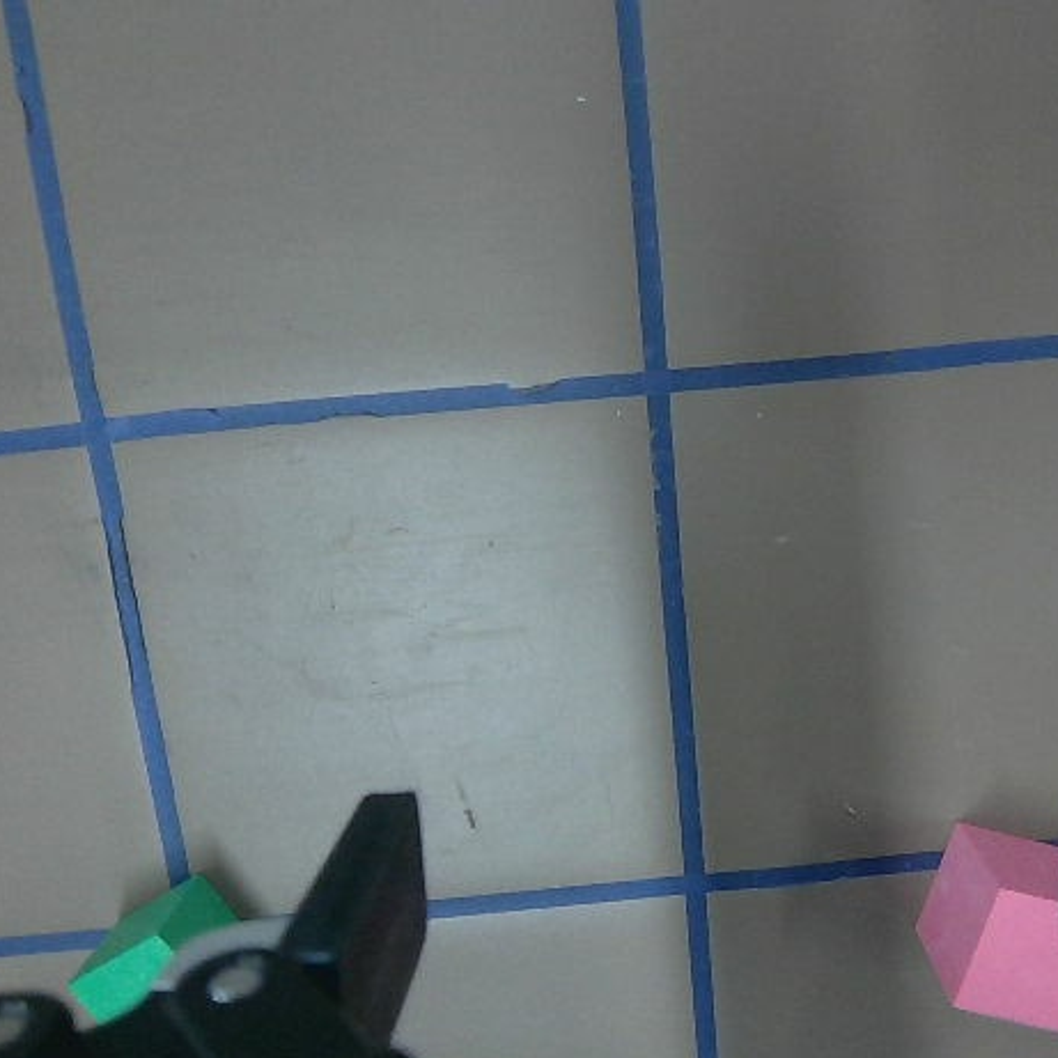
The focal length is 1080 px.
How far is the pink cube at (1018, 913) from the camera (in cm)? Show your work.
True span ≈ 7.9 cm
Endpoints: (993, 1014), (1036, 843)
Apparent span = √((1036 - 993)² + (1014 - 843)²) = 176 px
Depth = focal length · true span / apparent span = 1080 · 7.9 / 176 = 48.5 cm
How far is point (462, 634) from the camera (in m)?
0.48
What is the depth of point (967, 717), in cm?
50.0
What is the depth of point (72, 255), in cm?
44.0
